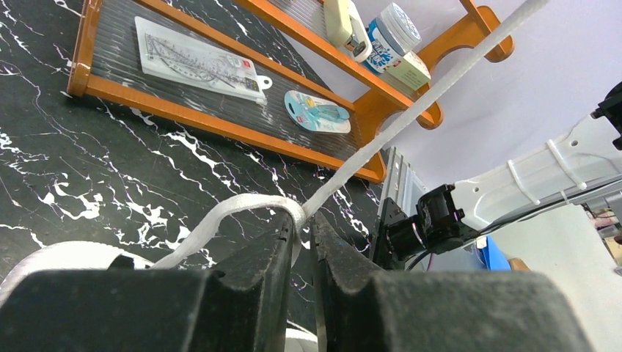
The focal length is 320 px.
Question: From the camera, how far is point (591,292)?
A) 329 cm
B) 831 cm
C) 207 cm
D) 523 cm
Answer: C) 207 cm

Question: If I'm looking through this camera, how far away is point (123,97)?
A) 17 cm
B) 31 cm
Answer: B) 31 cm

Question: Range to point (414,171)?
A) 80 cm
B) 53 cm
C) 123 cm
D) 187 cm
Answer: A) 80 cm

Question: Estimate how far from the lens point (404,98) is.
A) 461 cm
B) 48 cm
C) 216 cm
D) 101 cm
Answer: B) 48 cm

